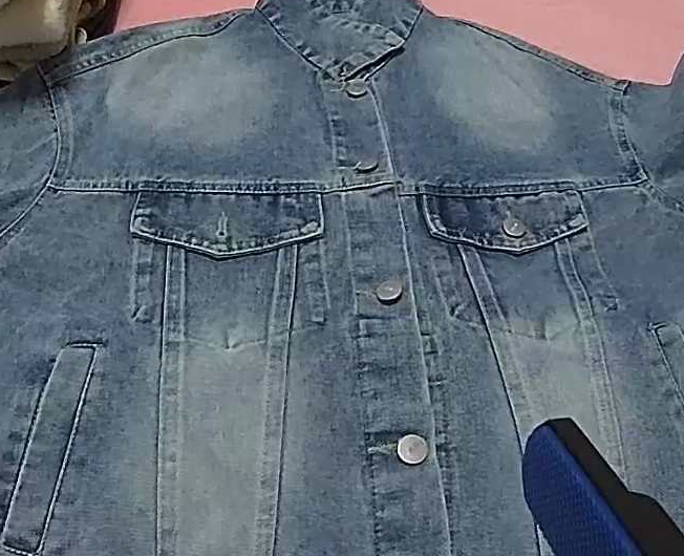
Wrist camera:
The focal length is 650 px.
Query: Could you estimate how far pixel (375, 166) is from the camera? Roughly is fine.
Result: roughly 473 mm
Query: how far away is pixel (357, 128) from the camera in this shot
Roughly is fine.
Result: roughly 504 mm
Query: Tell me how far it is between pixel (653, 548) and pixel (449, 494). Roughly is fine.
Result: roughly 262 mm
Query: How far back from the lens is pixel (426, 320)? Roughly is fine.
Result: roughly 397 mm
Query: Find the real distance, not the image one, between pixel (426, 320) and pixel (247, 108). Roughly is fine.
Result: roughly 235 mm
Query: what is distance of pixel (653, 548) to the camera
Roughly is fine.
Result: roughly 79 mm
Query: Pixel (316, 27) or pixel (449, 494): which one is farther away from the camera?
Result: pixel (316, 27)
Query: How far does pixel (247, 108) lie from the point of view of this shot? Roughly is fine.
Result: roughly 508 mm
